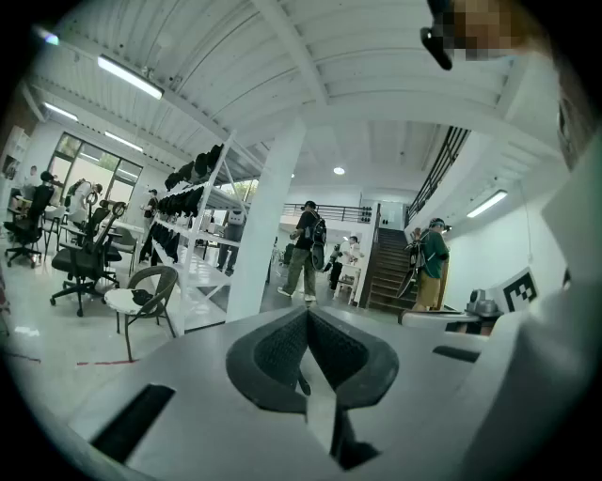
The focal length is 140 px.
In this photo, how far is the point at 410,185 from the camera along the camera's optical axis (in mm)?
5593

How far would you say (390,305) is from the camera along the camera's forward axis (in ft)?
7.813

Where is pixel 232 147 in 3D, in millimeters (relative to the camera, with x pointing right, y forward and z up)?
(-629, 1050, 813)

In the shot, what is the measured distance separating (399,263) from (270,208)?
12.874ft

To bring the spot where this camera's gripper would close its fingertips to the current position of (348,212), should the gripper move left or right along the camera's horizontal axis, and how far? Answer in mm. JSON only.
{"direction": "right", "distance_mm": 2134}

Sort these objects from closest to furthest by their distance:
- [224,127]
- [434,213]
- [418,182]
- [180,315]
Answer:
1. [180,315]
2. [224,127]
3. [434,213]
4. [418,182]

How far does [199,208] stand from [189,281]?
2.045ft

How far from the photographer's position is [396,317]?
82.43 inches

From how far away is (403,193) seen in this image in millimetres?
5880

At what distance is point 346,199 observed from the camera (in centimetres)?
674.2

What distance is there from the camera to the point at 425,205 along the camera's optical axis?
3.149m

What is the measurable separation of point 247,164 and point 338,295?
3.018 meters

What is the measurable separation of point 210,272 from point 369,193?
7.219 meters

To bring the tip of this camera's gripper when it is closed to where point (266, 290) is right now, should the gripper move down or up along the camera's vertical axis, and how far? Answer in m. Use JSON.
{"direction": "down", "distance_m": 0.847}

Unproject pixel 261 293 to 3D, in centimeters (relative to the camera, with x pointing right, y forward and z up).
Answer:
(-43.2, 134.6, -54.8)

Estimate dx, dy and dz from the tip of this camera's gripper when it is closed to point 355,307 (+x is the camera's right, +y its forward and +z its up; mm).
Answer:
(939, 2282, -1214)

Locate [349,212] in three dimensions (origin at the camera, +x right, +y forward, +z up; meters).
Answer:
(2.183, 6.547, 1.284)

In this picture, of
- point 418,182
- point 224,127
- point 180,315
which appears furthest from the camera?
point 418,182

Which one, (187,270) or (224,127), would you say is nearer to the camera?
(187,270)

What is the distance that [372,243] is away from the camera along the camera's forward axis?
2.579 metres

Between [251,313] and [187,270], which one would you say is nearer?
[187,270]

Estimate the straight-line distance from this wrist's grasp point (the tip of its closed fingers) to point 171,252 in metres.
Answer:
1.455

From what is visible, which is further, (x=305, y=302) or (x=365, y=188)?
(x=365, y=188)

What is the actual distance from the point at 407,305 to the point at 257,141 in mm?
4184

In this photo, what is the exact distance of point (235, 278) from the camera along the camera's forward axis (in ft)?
4.029

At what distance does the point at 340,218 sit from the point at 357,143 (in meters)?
3.429

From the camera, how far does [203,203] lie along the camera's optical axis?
92.6cm
